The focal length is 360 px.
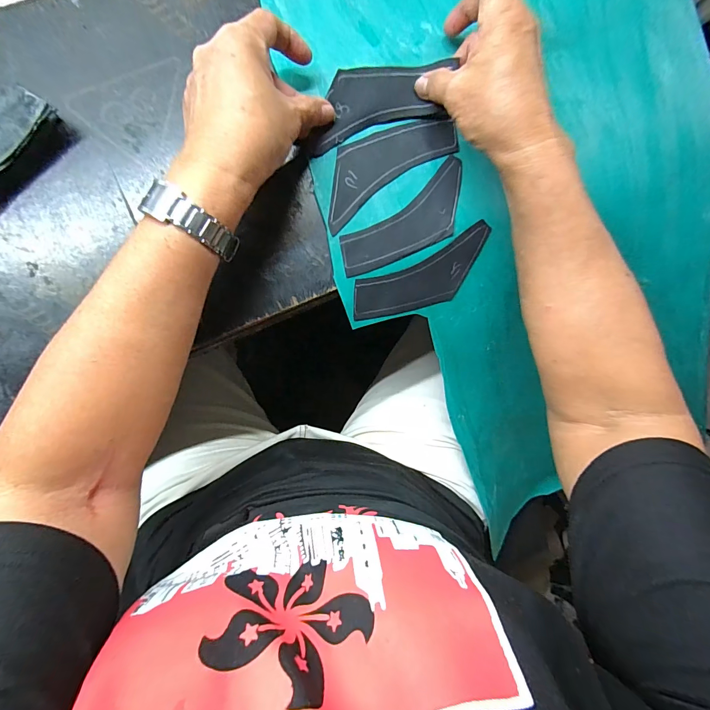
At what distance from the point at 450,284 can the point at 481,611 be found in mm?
244

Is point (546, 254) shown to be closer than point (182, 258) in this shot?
No

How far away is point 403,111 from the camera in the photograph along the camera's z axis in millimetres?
305

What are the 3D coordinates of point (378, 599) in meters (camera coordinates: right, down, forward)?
(0.012, 0.127, 0.190)

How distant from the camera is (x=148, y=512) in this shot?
1.307 ft

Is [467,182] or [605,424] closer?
[605,424]

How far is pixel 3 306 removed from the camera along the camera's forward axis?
10.66 inches

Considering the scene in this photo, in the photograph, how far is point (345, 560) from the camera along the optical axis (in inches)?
8.41

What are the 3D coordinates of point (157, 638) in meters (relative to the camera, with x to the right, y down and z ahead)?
(-0.095, 0.136, 0.178)

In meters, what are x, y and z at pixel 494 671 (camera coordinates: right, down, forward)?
(0.061, 0.138, 0.160)

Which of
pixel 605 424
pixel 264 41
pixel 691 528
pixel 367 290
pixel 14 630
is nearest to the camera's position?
pixel 14 630

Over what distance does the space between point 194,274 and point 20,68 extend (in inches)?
8.64

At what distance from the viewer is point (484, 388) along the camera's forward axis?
40.7 cm

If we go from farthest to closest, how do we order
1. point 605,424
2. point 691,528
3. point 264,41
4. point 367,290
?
point 367,290 → point 605,424 → point 264,41 → point 691,528

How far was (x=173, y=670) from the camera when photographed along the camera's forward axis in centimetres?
16.4

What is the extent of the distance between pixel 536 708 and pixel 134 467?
23.8 cm

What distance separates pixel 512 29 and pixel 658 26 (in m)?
0.232

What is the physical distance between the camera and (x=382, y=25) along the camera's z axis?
0.301m

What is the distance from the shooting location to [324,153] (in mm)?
299

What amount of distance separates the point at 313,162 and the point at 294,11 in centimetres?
12.0

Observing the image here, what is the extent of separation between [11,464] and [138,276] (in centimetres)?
11.5

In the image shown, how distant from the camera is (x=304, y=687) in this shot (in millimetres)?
162

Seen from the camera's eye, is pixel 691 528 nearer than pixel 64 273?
Yes
